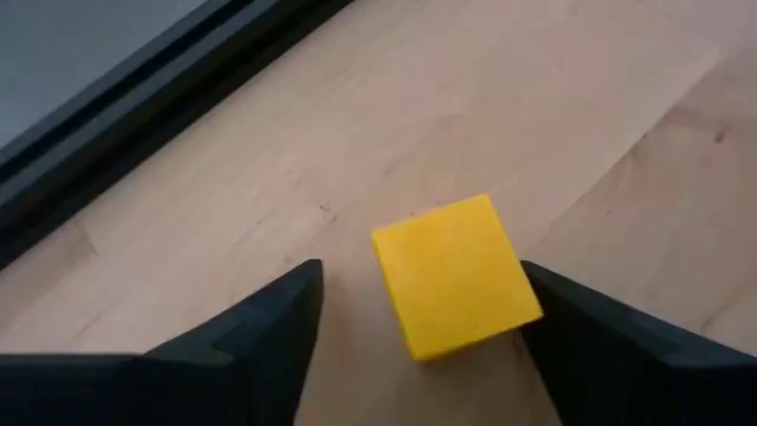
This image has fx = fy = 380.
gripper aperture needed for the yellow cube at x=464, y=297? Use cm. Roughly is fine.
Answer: For the yellow cube at x=464, y=297, the width is 3 centimetres.
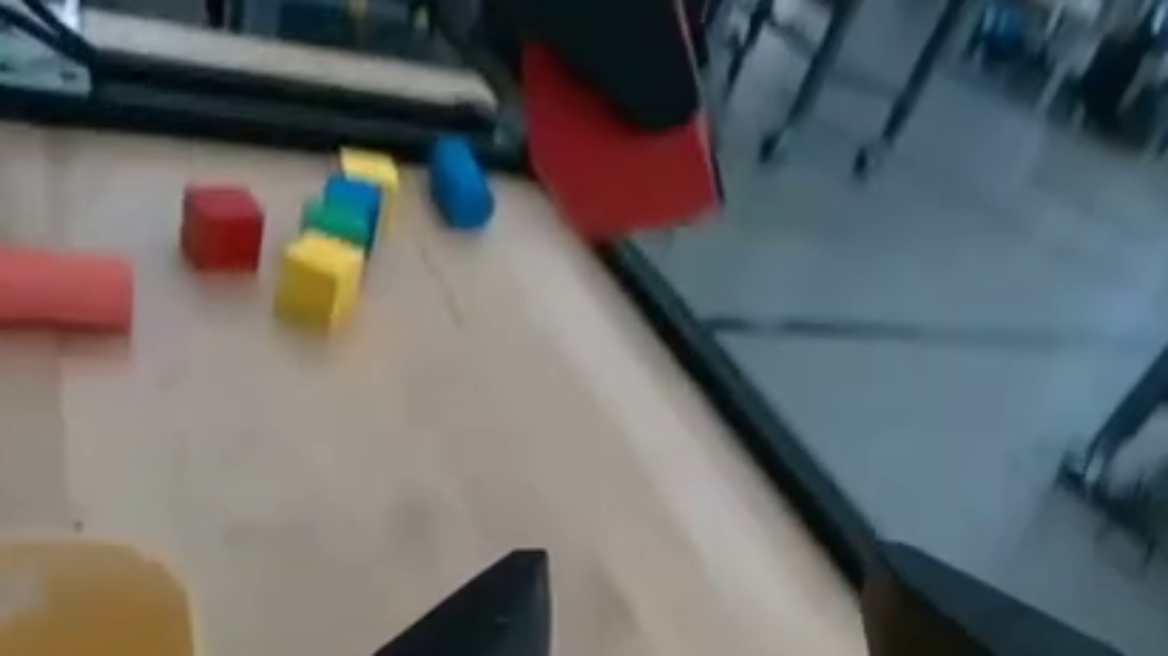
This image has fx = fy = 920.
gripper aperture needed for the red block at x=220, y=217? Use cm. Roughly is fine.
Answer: For the red block at x=220, y=217, the width is 4 centimetres.
